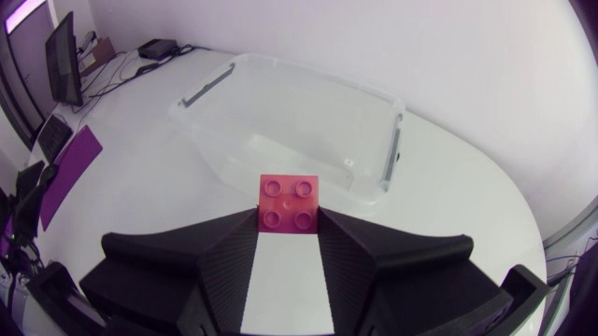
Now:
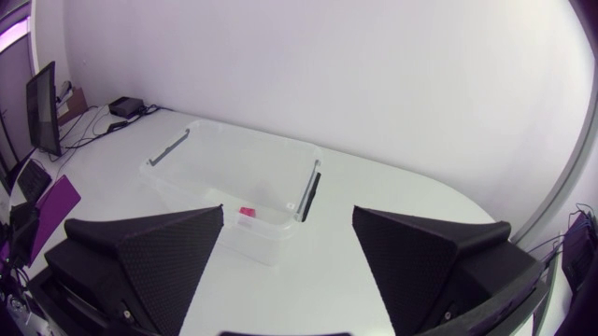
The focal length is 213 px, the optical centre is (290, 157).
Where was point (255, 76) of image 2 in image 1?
[310, 12]
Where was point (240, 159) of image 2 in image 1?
[297, 102]
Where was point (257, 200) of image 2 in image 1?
[312, 153]
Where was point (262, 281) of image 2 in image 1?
[311, 252]
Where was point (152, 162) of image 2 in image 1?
[186, 103]
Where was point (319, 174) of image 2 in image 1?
[398, 131]
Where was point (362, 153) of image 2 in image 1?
[422, 112]
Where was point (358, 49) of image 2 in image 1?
out of view
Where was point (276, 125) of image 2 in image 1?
[330, 69]
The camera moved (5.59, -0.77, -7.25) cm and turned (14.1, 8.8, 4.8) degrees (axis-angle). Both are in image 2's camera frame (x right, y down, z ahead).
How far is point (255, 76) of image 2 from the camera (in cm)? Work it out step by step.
Same point in image 1: (310, 12)
Lens distortion: too large to triangulate
Depth ≈ 62.1 cm
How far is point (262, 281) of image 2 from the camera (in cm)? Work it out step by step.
Same point in image 1: (311, 252)
Lens distortion: too large to triangulate
Depth ≈ 33.5 cm
